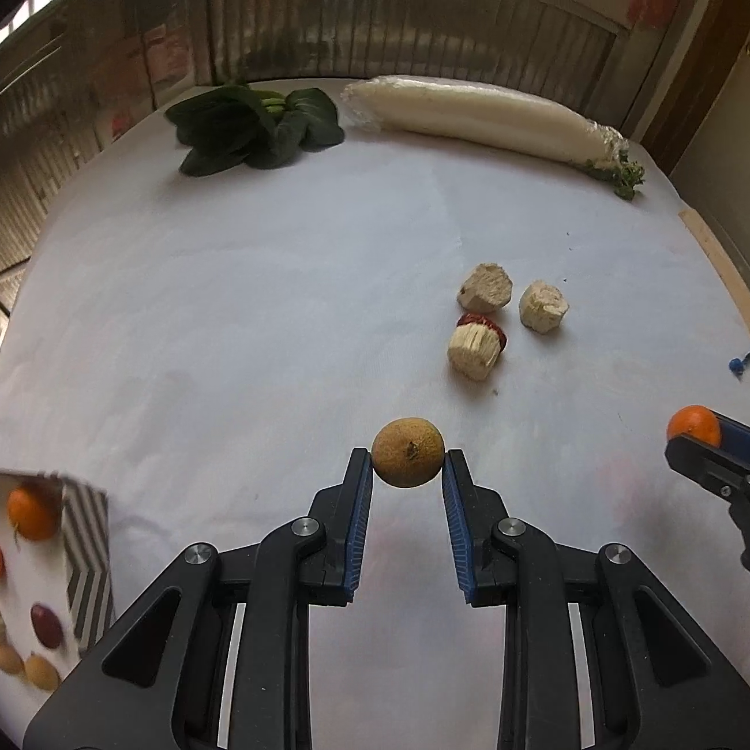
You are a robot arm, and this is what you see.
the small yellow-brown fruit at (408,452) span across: 2.5 cm
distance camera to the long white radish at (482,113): 26.8 cm
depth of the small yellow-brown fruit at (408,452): 11.5 cm
